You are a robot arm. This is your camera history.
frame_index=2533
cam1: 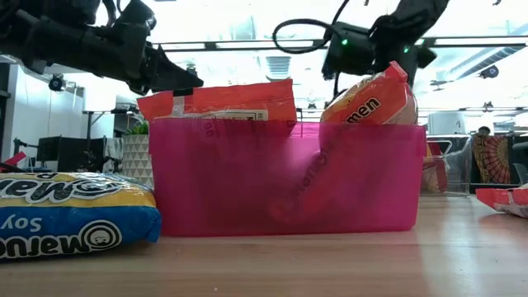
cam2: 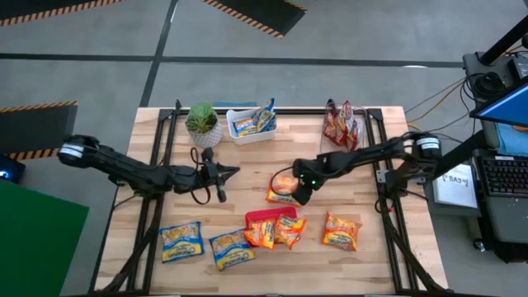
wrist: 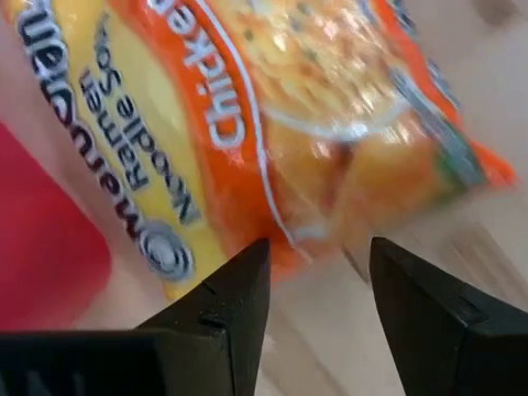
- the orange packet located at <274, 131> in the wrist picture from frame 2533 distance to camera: 93 millimetres
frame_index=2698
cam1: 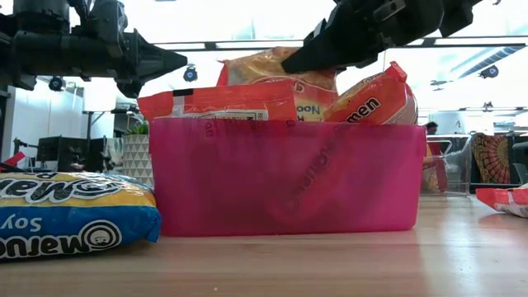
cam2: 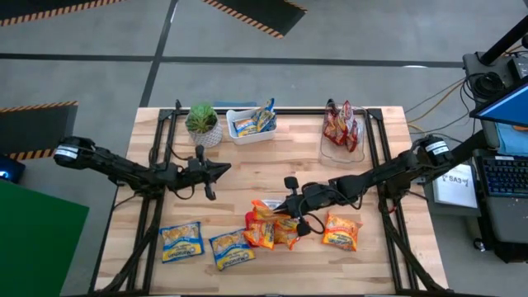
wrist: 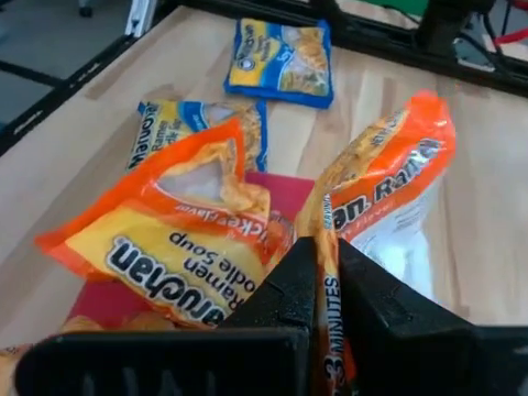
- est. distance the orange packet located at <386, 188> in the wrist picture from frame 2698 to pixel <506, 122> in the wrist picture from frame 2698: 405 millimetres
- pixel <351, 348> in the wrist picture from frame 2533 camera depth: 129 millimetres
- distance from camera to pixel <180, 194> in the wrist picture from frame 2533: 104 millimetres
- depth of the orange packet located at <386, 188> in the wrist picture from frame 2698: 120 millimetres
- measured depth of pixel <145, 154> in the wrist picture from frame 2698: 280 millimetres
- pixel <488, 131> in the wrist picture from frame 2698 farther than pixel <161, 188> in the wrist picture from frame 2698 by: 208 millimetres
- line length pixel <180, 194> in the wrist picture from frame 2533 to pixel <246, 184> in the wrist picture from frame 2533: 20 millimetres
